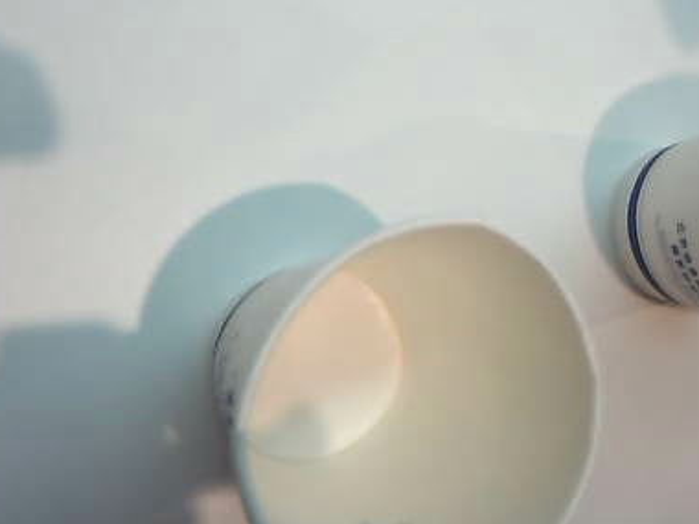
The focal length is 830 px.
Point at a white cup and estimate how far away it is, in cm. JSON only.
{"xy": [403, 381], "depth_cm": 24.2}
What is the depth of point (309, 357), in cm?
23.1
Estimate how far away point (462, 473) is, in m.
0.20
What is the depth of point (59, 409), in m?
0.20
